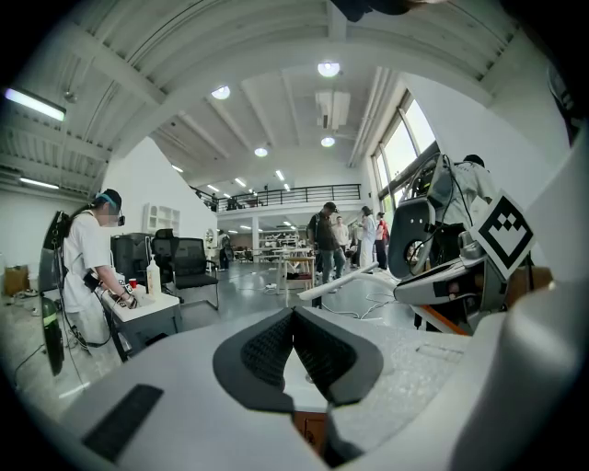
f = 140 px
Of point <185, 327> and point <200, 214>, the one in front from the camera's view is point <185, 327>.
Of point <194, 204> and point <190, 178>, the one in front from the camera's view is point <194, 204>.
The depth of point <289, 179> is 6.4 meters.
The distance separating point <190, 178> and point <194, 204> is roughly 4.4 meters.
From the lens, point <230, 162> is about 6.2 meters away.
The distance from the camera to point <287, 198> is 6.0 meters.
